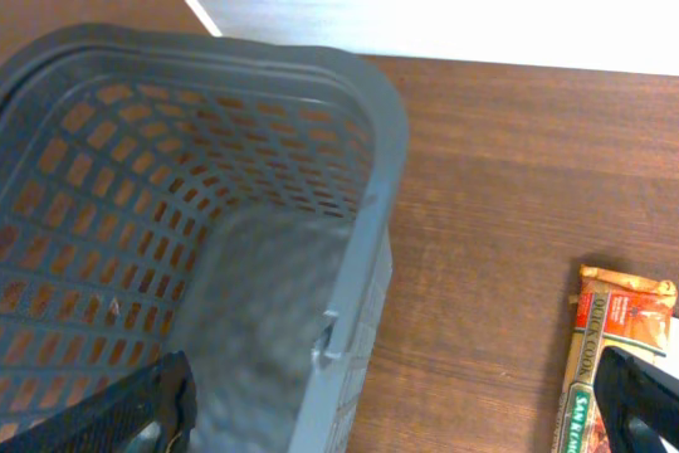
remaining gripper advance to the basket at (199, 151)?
Approximately 32.5 centimetres
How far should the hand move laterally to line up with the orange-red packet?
Right 22.8 centimetres
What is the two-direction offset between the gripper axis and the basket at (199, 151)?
Left 19.7 centimetres; down 3.8 centimetres
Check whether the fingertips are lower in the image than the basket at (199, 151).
Yes
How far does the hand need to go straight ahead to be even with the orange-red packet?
Approximately 25.9 centimetres
